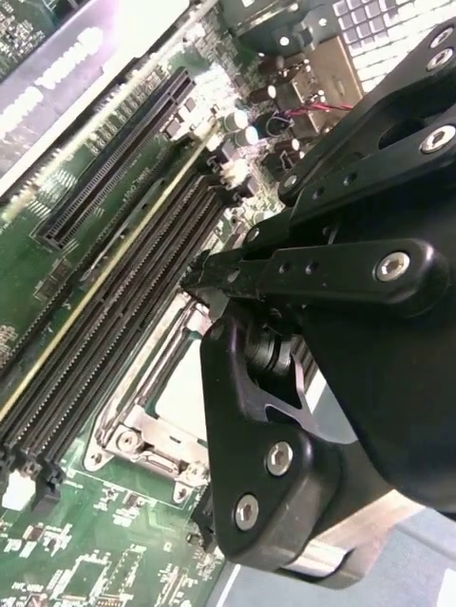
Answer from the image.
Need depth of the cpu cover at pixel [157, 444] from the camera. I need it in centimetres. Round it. 17 cm
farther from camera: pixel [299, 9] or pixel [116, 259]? pixel [299, 9]
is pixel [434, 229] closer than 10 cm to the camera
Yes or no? yes
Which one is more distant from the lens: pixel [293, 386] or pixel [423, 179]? pixel [293, 386]
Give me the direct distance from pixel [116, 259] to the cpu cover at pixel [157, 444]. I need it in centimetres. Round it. 9 cm
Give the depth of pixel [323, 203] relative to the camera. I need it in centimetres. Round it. 9 cm
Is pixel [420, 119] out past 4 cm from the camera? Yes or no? yes
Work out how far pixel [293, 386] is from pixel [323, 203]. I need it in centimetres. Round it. 5 cm
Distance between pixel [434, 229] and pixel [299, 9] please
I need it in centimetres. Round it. 16 cm
